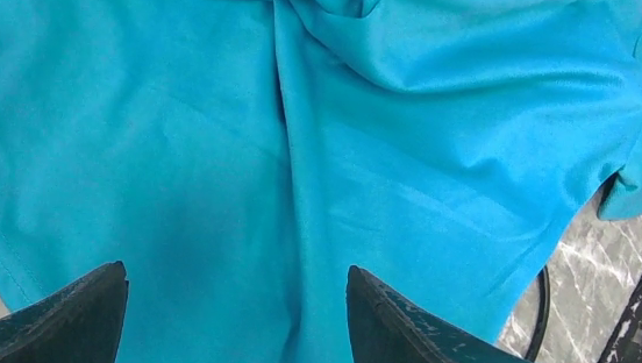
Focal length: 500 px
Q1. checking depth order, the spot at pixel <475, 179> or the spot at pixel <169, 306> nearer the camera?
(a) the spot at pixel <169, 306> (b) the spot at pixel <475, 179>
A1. (a)

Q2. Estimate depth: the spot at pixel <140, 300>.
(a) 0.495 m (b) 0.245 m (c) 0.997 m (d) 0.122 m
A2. (b)

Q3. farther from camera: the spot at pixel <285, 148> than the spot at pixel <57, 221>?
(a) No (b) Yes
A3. (b)

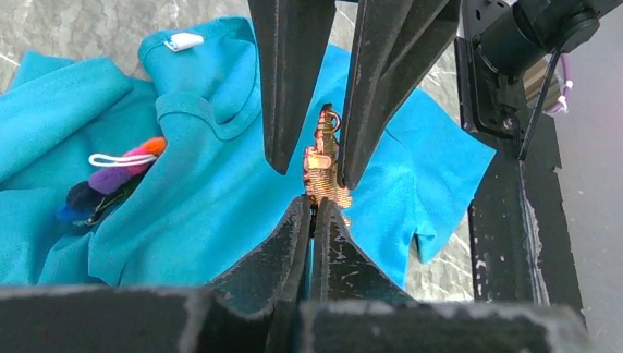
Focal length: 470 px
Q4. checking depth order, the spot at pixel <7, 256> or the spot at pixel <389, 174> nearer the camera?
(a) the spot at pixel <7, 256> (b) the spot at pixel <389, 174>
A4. (a)

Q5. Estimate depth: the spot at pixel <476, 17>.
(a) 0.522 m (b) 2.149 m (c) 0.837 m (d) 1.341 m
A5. (a)

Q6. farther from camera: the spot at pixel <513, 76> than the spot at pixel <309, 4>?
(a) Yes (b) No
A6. (a)

